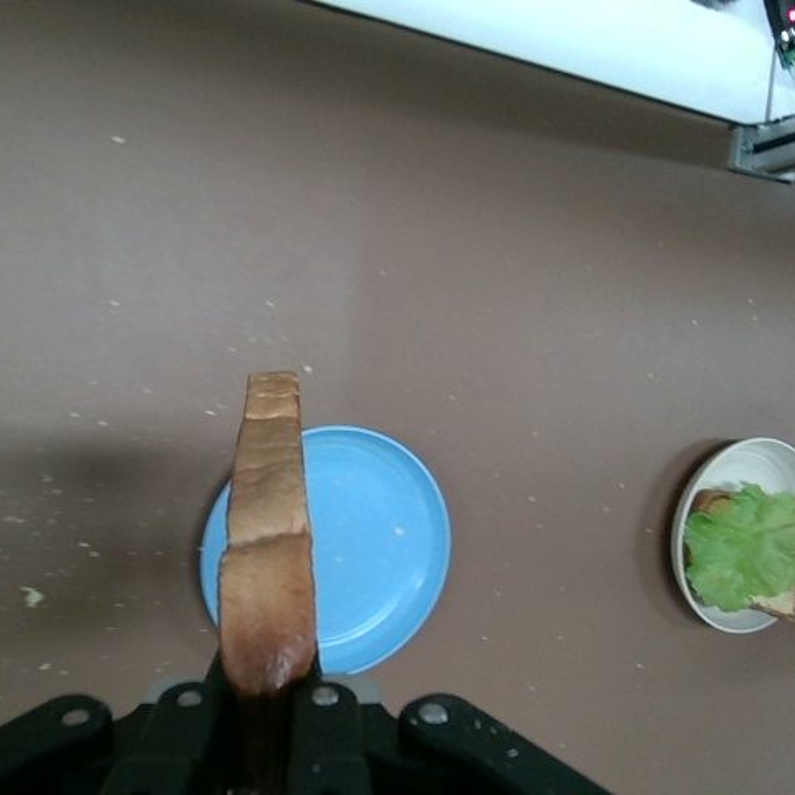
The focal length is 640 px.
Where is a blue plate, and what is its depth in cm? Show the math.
Location: (378, 509)
Edges: (372, 431), (389, 655)
Size in the image = √((389 − 372)² + (655 − 431)²) = 225 px
Actual size ≈ 18.1 cm
Distance from the camera = focal length × actual size ÷ size in the image = 640 × 18.1 ÷ 225 = 51.5 cm
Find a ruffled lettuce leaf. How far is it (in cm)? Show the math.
Location: (749, 545)
Edges: (726, 503), (777, 592)
Size in the image = √((777 − 726)² + (592 − 503)²) = 103 px
Actual size ≈ 10.0 cm
Distance from the camera = focal length × actual size ÷ size in the image = 640 × 10.0 ÷ 103 = 62.1 cm
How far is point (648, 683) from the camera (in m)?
0.634
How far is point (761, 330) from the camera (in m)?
0.647
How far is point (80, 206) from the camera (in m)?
0.432
